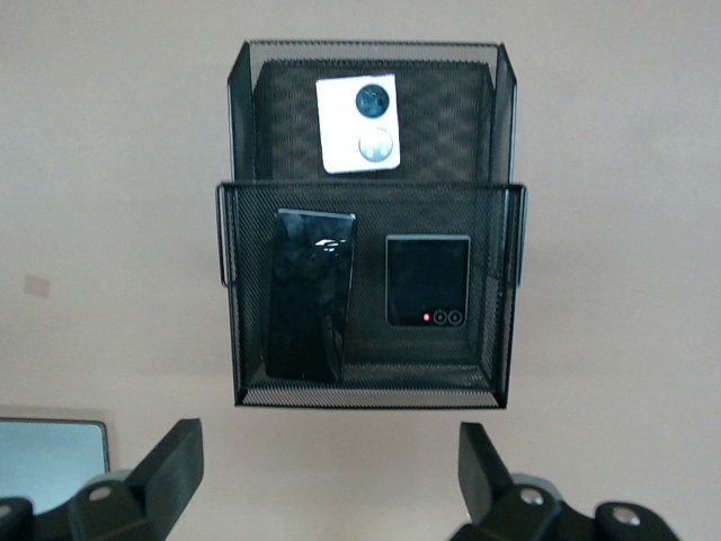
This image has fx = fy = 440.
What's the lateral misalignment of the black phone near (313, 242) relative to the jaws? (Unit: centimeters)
3.0 centimeters to the left, approximately.

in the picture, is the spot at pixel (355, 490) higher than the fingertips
No.

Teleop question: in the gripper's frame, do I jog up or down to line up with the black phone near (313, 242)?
Move up.

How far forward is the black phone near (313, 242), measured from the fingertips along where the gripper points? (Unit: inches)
I'd say 8.8 inches.

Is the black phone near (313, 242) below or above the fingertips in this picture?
The black phone near (313, 242) appears above the fingertips in the picture.

